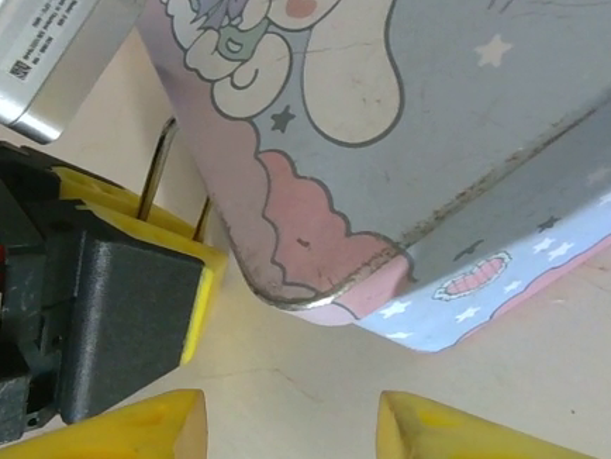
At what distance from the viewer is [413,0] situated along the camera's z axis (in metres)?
0.106

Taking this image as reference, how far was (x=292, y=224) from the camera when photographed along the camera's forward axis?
0.104 meters

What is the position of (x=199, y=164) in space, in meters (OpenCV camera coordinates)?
(-0.024, -0.015, 0.122)

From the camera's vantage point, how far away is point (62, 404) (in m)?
0.154

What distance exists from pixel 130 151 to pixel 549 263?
193 mm

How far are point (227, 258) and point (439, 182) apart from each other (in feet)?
0.376

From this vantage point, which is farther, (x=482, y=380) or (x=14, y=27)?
(x=482, y=380)

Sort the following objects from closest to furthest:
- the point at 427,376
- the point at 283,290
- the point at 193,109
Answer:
1. the point at 283,290
2. the point at 193,109
3. the point at 427,376

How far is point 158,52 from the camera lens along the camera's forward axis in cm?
14.4

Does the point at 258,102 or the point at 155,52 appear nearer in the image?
the point at 258,102

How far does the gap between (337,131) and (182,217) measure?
13.2 centimetres

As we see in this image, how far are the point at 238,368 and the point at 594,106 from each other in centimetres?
13.9

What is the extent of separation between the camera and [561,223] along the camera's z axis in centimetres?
11.3

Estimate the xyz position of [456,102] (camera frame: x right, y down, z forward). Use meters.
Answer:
(0.026, -0.022, 0.094)

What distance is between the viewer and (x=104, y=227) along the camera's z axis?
142 millimetres

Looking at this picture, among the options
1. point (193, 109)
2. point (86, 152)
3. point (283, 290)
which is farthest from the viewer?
point (86, 152)

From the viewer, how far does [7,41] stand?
101mm

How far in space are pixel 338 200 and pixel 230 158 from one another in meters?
0.030

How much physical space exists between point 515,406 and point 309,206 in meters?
0.081

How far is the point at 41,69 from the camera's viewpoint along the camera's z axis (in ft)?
0.353

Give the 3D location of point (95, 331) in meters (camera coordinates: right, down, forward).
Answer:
(-0.056, 0.027, 0.145)

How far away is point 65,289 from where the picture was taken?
0.456 feet
